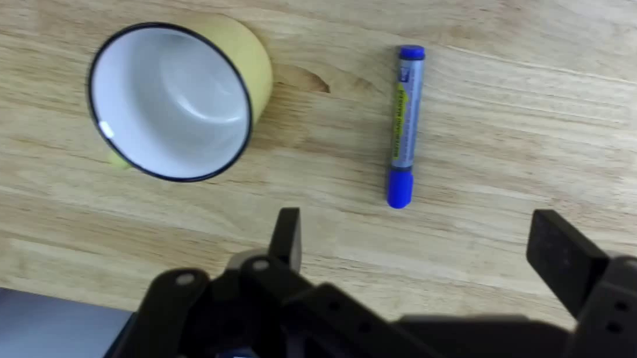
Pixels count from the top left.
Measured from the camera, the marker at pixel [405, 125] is 31 cm away.
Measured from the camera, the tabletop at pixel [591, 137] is 31 cm away.
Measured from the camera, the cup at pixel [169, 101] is 33 cm away.
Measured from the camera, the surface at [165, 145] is 29 cm away.
